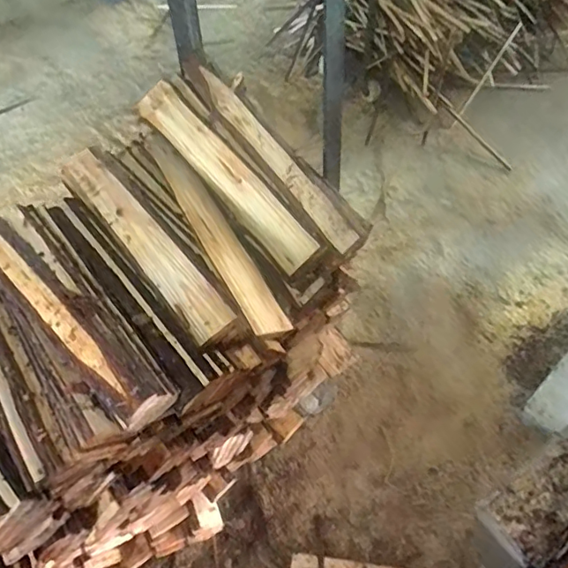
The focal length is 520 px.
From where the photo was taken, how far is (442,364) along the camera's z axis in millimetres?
1606

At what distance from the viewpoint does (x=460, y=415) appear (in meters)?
1.489

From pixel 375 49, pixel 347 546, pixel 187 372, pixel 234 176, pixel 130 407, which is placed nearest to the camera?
pixel 130 407

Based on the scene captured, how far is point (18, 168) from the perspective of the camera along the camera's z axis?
215.2 cm

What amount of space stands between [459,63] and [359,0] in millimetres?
485

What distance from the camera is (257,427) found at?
1.161m

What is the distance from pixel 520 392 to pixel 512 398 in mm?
32

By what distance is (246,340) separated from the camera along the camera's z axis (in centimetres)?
81.4

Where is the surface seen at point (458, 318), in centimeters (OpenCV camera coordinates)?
(56.2, 11.2, 169.6)

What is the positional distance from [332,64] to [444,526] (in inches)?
44.58

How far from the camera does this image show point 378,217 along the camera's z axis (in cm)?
199.2

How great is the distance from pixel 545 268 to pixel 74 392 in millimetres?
1591

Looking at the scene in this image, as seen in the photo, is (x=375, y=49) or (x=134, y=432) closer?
(x=134, y=432)

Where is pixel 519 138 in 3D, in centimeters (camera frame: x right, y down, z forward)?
(96.1, -59.4, 214.9)

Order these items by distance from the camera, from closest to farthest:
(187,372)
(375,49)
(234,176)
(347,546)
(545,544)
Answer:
(545,544), (187,372), (234,176), (347,546), (375,49)

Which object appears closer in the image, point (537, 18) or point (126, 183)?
point (126, 183)

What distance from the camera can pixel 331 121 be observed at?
0.812 m

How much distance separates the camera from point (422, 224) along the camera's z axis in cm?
197.8

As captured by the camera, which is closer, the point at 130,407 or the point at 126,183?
the point at 130,407

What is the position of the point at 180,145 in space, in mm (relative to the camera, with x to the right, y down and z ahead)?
(-194, -260, 981)

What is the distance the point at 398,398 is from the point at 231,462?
0.595 m

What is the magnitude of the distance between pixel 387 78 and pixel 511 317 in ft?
3.751

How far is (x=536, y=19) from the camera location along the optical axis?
2.193m
